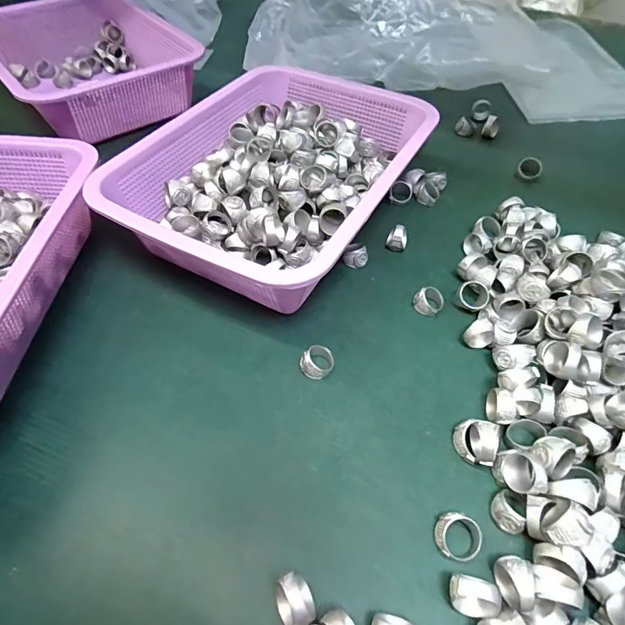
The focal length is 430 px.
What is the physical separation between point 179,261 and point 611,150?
547 mm

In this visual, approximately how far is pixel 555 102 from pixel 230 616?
27.74 inches

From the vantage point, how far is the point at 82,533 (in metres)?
0.26

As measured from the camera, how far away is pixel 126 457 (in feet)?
0.96

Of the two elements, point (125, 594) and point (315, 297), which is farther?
point (315, 297)

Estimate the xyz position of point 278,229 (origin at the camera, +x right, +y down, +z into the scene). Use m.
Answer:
(-0.029, -0.070, 0.360)

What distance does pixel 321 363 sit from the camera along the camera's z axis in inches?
12.99

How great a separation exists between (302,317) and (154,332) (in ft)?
0.41

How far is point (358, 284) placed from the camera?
394 mm

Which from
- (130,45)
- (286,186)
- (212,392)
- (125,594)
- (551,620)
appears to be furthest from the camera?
(130,45)

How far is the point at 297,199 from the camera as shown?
38.0cm

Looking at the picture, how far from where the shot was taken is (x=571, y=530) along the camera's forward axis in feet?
0.77

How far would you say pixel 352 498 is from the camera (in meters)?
0.28

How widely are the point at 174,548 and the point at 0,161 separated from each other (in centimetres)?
36.4

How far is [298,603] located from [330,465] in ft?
0.28

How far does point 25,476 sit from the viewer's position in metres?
0.28

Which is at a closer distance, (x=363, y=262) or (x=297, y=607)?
(x=297, y=607)

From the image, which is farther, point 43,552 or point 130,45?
point 130,45

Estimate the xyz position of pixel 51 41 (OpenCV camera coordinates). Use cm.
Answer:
(-39.7, -41.2, 64.6)

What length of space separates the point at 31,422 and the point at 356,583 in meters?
0.24

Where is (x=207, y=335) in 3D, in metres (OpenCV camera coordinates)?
(-0.090, 0.020, 0.362)

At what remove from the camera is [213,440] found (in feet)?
0.98

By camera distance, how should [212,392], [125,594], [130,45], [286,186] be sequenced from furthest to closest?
1. [130,45]
2. [286,186]
3. [212,392]
4. [125,594]
